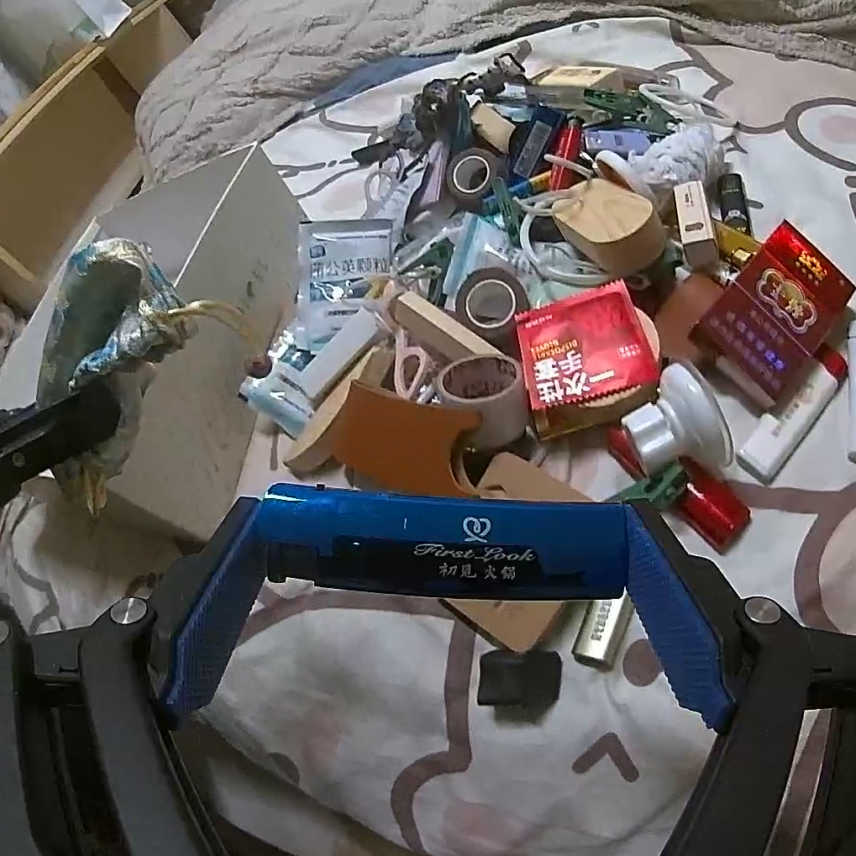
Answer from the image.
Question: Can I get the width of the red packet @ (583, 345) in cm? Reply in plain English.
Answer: The red packet @ (583, 345) is roughly 5.9 cm across.

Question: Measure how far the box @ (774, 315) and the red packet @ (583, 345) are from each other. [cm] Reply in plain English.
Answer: The distance from the box @ (774, 315) to the red packet @ (583, 345) is 9.4 cm.

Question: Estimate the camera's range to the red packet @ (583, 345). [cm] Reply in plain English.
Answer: From the viewpoint of this photo, the red packet @ (583, 345) is 24.0 cm away.

